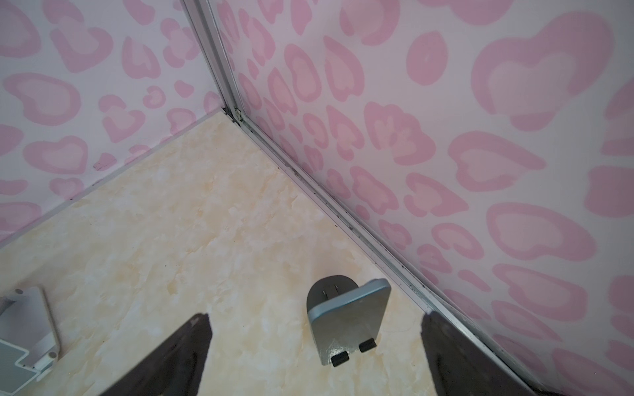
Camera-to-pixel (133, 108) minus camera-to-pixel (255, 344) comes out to 10.1 cm.
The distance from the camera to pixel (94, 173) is 41.6 cm.
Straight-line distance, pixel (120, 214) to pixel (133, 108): 17.8 cm.
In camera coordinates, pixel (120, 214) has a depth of 38.0 cm.
